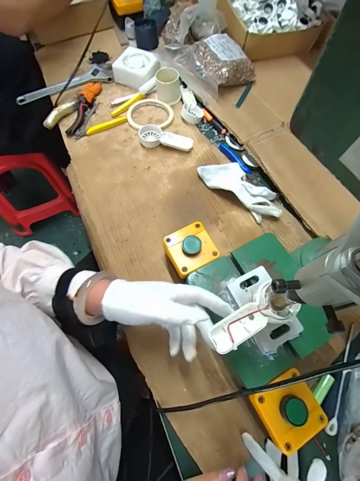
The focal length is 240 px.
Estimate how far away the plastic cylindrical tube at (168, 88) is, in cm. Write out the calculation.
Edges: (166, 67), (169, 105)
Physical size across the line of sight ~ 8.3 cm
Size in pixels = sqrt((169 - 166)**2 + (105 - 67)**2) = 38 px
Depth = focal length * physical size / size in pixels = 240 * 8.3 / 38 = 52.4 cm
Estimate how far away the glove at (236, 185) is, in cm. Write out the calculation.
Edges: (208, 165), (279, 216)
Physical size across the line of sight ~ 16.2 cm
Size in pixels = sqrt((279 - 208)**2 + (216 - 165)**2) = 87 px
Depth = focal length * physical size / size in pixels = 240 * 16.2 / 87 = 44.7 cm
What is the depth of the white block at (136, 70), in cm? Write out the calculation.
Edges: (149, 52), (119, 84)
Physical size across the line of sight ~ 10.2 cm
Size in pixels = sqrt((149 - 119)**2 + (84 - 52)**2) = 44 px
Depth = focal length * physical size / size in pixels = 240 * 10.2 / 44 = 55.6 cm
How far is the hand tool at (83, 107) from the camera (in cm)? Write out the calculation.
Edges: (95, 82), (67, 136)
Physical size across the line of sight ~ 13.5 cm
Size in pixels = sqrt((95 - 67)**2 + (136 - 82)**2) = 61 px
Depth = focal length * physical size / size in pixels = 240 * 13.5 / 61 = 53.1 cm
